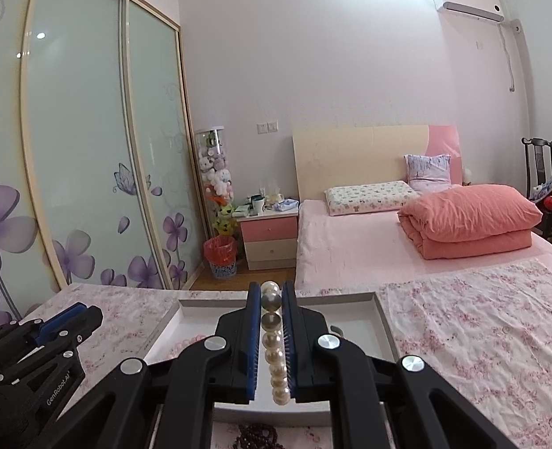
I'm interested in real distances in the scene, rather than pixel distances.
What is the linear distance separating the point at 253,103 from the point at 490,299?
7.182ft

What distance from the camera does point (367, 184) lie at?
6.811 ft

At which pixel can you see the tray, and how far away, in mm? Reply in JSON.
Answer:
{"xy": [383, 326], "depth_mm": 328}

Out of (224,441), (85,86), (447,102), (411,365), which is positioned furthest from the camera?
(447,102)

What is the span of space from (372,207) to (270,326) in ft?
5.797

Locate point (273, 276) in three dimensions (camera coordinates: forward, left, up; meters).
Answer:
(2.032, 0.019, -0.392)

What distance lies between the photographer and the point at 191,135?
223.6cm

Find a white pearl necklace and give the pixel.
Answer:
[274, 359]

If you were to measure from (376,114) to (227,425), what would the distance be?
231.1 centimetres

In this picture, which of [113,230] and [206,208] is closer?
[113,230]

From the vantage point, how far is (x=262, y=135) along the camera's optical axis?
7.231 feet

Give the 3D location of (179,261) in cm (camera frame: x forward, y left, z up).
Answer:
(192.1, 71.1, -27.3)

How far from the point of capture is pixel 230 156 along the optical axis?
228.4cm

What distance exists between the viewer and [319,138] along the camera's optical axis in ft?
6.892

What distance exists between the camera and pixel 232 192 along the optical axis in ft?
7.772

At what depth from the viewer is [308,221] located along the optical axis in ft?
5.821

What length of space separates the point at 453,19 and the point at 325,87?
5.234 ft

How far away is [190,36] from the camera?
197.2cm

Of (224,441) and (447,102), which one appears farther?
(447,102)
